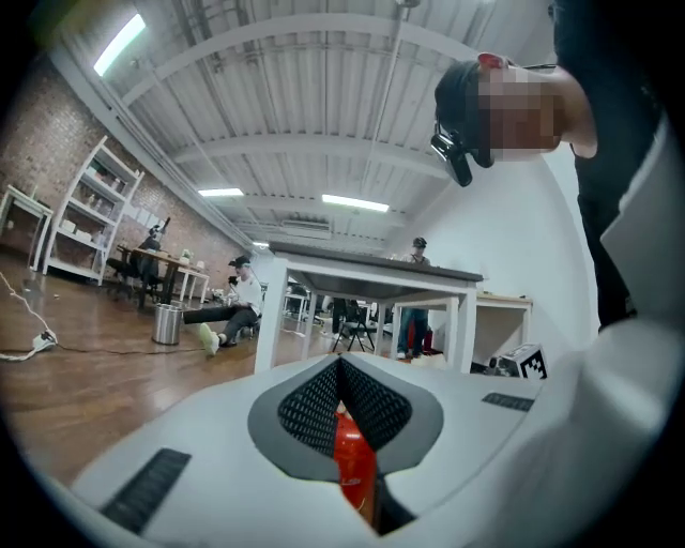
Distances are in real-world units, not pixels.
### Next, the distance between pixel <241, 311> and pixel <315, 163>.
2.72 meters

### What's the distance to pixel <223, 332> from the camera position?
1.35 meters

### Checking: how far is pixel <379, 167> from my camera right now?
2.56 meters

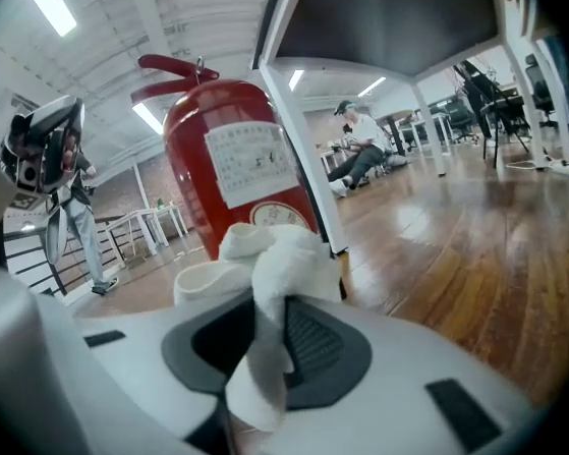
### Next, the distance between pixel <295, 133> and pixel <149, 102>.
3.88 meters

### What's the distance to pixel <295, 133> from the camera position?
0.39 meters

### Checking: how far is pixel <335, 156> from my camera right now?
4.56 meters

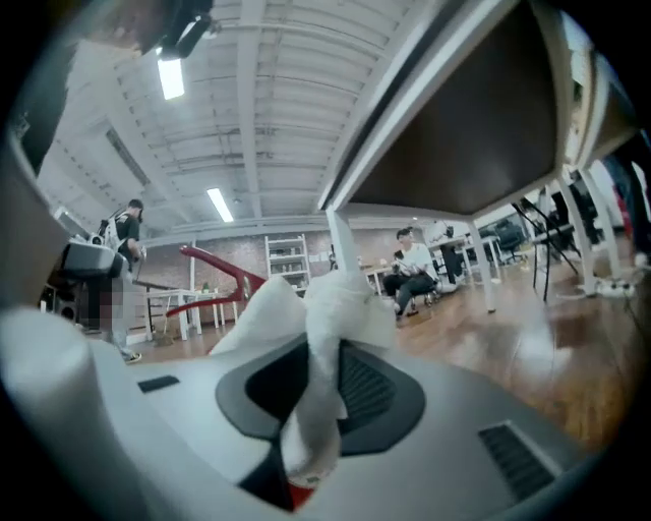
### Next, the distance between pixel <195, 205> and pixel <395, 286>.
4.70 meters

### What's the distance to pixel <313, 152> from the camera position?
2.61 meters

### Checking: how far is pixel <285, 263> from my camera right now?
4.02 meters

